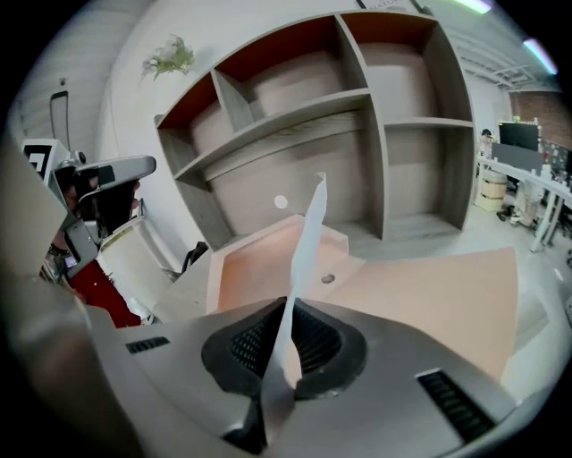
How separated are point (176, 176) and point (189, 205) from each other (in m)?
0.120

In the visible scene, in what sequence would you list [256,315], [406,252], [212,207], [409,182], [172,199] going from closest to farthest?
[256,315] → [406,252] → [409,182] → [212,207] → [172,199]

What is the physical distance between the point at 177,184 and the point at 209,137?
0.716 ft

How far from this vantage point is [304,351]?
3.26 inches

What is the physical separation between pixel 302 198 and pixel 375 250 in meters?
0.279

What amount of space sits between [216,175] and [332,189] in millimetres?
442

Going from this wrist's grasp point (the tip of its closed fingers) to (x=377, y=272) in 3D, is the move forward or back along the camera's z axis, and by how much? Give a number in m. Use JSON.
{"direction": "forward", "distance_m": 0.134}

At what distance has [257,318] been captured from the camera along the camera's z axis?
0.238ft

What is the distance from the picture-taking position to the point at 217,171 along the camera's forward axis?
1.552 ft

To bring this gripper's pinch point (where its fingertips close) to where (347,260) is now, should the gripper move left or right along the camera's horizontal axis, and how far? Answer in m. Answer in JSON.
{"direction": "right", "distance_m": 0.144}

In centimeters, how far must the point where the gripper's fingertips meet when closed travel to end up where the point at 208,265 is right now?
45.8

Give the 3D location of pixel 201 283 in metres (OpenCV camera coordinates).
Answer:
(-0.266, 0.162, 0.368)

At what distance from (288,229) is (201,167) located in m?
0.412

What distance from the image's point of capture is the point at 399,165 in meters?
0.299

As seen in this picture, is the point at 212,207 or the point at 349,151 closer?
the point at 349,151

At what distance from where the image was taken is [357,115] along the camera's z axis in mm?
266

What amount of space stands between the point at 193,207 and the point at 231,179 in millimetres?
189

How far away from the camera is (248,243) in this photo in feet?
1.289

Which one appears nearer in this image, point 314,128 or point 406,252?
point 406,252

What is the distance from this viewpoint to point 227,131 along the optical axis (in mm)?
394

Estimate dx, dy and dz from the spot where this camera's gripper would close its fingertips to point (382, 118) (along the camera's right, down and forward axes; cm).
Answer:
(18.9, -26.7, 7.3)

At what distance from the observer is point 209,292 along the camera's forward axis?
0.233 metres

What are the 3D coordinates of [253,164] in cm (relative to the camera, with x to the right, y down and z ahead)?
(-11.4, -23.1, 43.0)

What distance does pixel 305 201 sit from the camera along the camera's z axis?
457mm

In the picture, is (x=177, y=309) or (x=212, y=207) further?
(x=212, y=207)

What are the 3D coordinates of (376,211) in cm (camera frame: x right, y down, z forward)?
(24.6, -5.4, 32.9)

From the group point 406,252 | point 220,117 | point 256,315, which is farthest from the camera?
point 220,117
